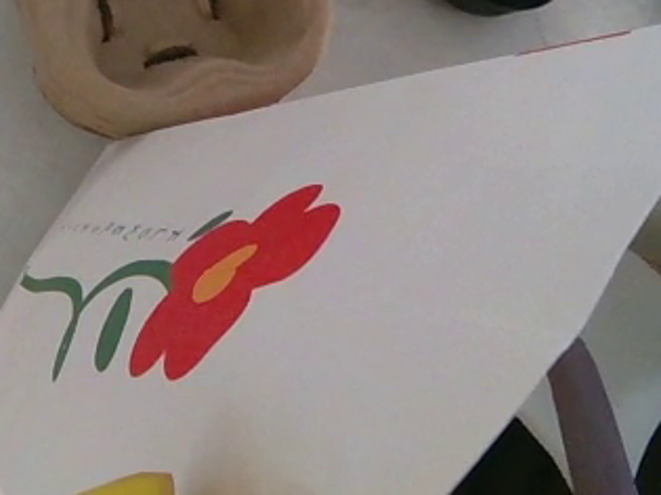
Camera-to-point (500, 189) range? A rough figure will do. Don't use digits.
Ten centimetres
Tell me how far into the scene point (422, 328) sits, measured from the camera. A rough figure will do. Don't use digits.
Nine centimetres
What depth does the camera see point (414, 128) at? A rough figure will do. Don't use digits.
Twelve centimetres
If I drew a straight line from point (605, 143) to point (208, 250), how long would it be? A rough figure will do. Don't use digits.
Eight centimetres
